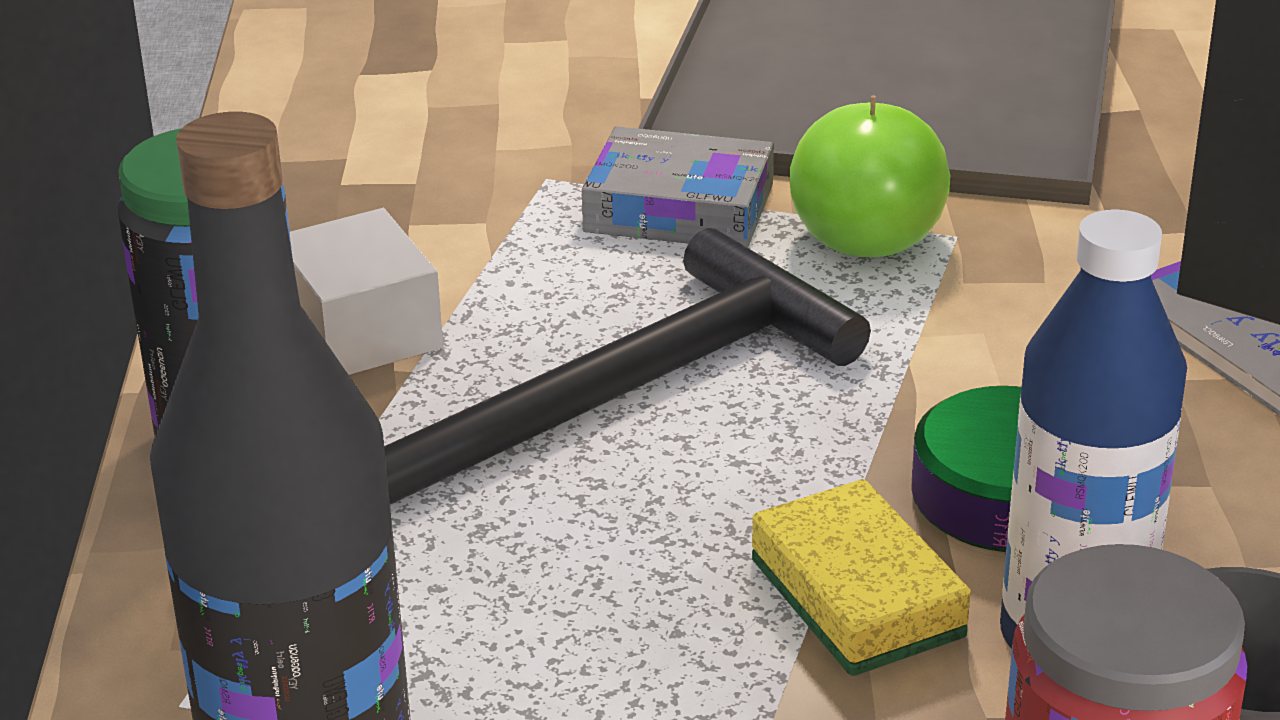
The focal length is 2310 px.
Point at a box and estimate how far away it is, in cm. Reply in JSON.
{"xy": [677, 185], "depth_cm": 121.8}
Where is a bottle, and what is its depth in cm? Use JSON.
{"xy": [1095, 411], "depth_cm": 86.2}
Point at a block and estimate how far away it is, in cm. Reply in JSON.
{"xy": [367, 290], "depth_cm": 110.3}
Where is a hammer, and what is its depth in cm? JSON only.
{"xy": [635, 361], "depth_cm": 109.2}
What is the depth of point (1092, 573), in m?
0.76
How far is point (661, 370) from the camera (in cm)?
110.4
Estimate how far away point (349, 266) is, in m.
1.12
